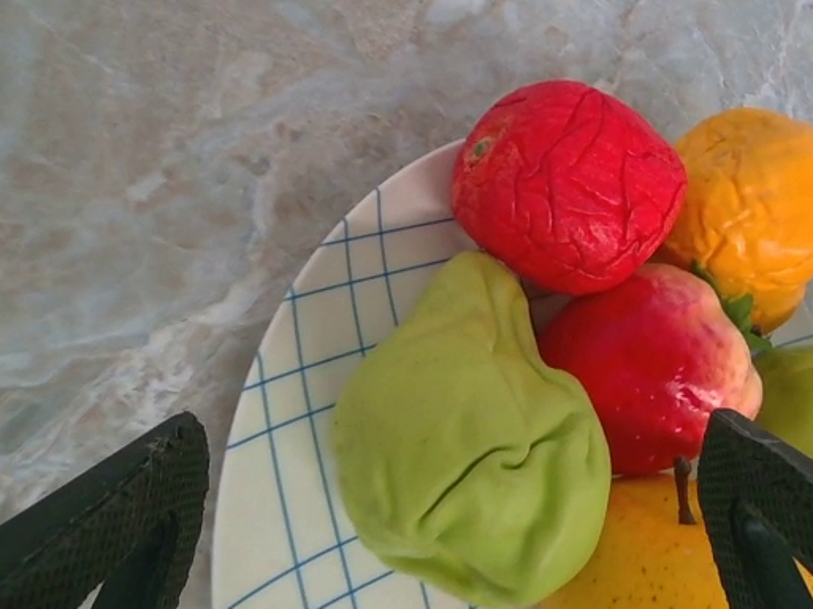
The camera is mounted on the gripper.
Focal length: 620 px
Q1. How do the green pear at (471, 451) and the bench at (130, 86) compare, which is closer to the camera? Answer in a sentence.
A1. Of the two, the green pear at (471, 451) and the bench at (130, 86), the one nearest the camera is the green pear.

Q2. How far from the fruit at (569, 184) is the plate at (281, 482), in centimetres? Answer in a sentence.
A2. The straight-line distance between the plate at (281, 482) and the fruit at (569, 184) is 10.7cm.

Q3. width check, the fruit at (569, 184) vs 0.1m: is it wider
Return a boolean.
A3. false

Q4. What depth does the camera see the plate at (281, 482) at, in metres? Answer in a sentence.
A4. From where the picture was taken, the plate at (281, 482) is about 0.158m away.

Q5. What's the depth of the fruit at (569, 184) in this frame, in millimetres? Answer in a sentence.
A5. The z-distance from the camera to the fruit at (569, 184) is 161mm.

